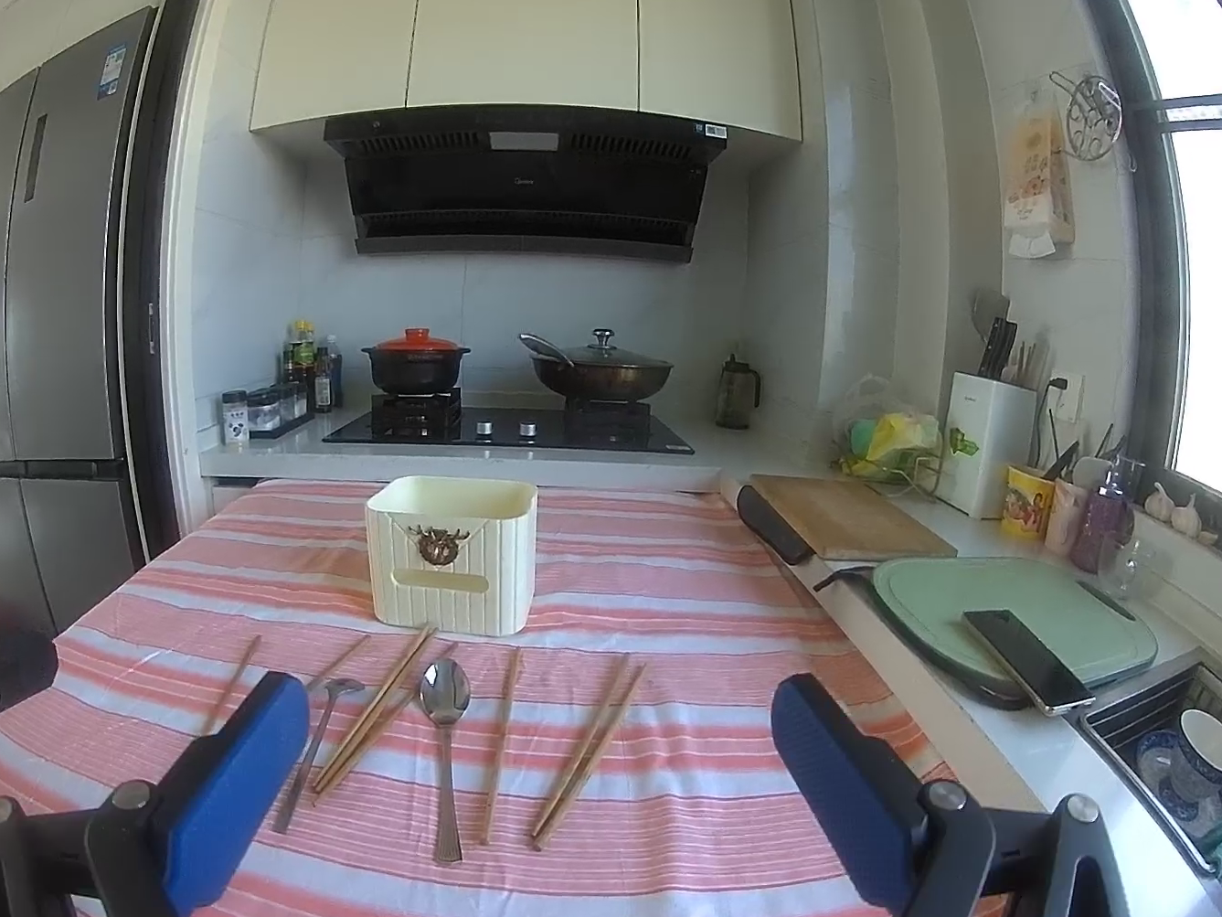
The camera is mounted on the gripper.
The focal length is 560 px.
If the image were mistakenly rotated a full 360 degrees, which side of centre would the wooden cutting board at 839,517 land on, left or right?
right
Is a left pan the correct fix for the wooden cutting board at 839,517 being off-centre?
no
